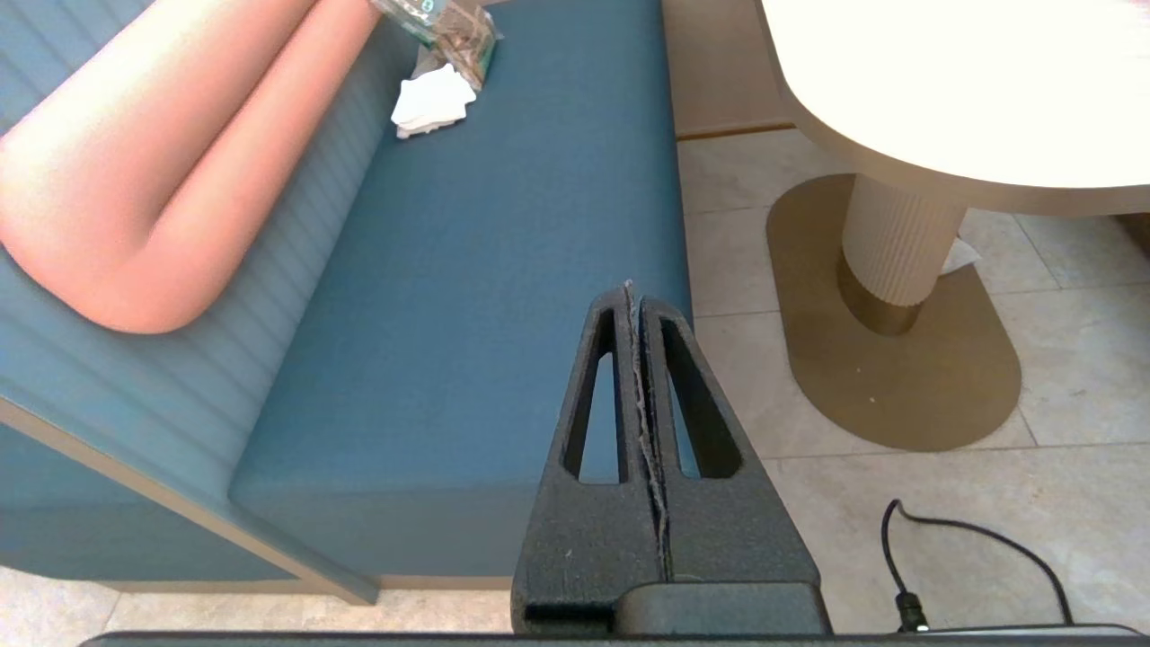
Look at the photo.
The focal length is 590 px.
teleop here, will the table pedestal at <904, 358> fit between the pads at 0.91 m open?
yep
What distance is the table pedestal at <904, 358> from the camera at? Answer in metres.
about 1.039 m
